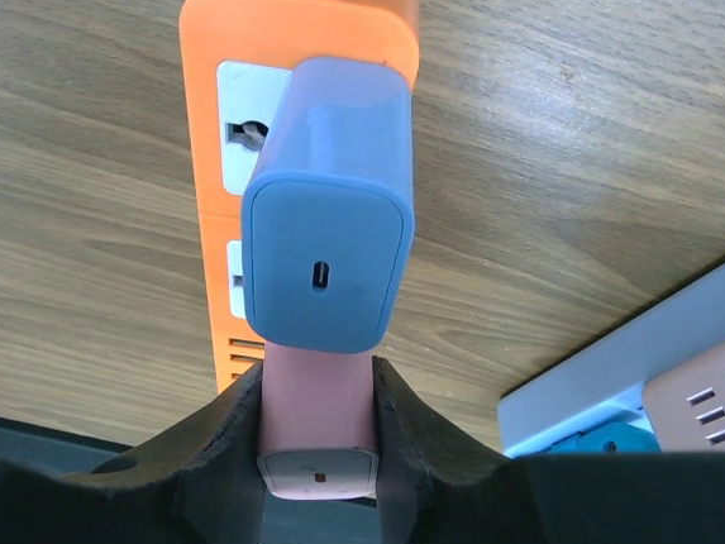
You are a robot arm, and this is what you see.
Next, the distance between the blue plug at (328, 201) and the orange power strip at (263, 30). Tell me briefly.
I get 44 mm.
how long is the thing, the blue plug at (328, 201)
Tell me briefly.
Roughly 57 mm at its longest.
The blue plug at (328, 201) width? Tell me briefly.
That'd be about 27 mm.
